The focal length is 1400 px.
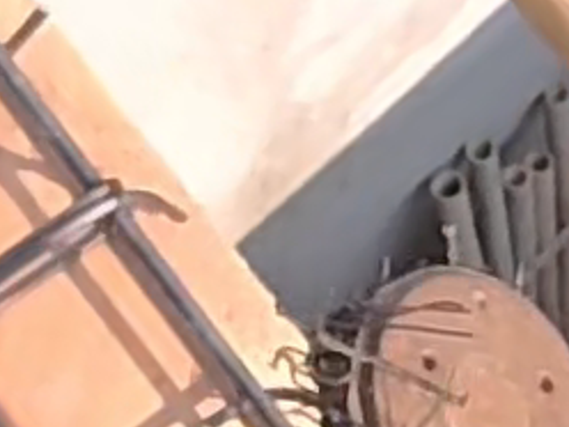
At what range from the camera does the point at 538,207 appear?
2949mm

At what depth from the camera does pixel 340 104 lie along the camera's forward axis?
1.867m

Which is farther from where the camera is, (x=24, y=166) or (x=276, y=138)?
(x=276, y=138)

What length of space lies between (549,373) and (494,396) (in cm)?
1.9

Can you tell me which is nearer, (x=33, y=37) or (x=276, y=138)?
(x=33, y=37)

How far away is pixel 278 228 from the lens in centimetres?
225.0

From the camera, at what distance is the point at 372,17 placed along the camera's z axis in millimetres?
1661

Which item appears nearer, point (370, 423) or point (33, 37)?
point (370, 423)

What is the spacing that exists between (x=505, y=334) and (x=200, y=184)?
1444mm

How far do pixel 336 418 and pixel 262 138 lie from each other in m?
1.504

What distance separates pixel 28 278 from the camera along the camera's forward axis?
65.4 centimetres

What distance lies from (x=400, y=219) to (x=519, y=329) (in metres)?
2.405

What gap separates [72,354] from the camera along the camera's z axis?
25.38 inches

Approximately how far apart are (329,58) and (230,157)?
17.5 centimetres

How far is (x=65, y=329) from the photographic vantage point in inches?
25.48

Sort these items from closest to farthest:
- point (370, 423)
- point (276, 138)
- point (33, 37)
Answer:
point (370, 423), point (33, 37), point (276, 138)

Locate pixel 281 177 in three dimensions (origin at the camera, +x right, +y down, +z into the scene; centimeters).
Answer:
(-0.5, -4.9, 196.9)

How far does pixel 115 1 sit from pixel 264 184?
31.22 inches

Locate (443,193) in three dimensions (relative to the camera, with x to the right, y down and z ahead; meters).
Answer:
(0.307, -0.037, 2.717)

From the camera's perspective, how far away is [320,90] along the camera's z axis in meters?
1.764

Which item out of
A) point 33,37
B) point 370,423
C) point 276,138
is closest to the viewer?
point 370,423

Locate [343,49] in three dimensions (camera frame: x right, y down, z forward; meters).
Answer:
(0.070, -0.195, 1.690)

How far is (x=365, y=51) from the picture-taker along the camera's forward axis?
1.750 metres
